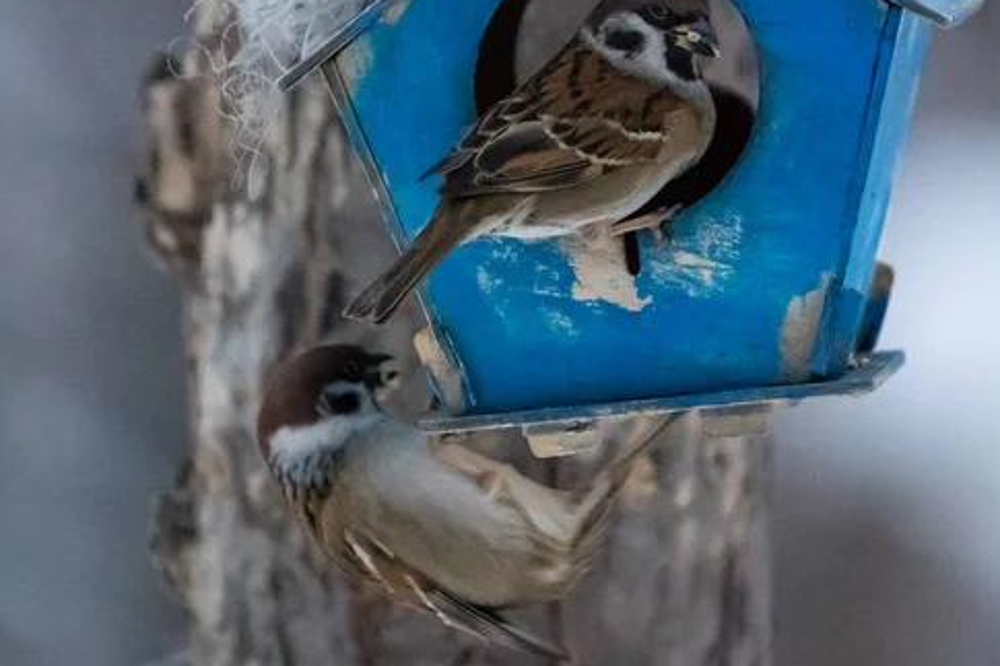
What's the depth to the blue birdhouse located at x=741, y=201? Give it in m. The blue birdhouse located at x=741, y=201 sits about 0.622 m away.
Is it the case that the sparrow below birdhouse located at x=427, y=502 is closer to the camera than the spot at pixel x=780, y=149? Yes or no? No.
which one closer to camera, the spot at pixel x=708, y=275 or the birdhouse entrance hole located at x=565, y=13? Going with the spot at pixel x=708, y=275.
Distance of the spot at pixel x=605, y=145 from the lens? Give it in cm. Maybe 60.4 cm.
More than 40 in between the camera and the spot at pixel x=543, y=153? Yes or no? No.
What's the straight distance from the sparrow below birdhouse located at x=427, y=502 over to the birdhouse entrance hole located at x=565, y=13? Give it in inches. That's roughly 6.3 in.
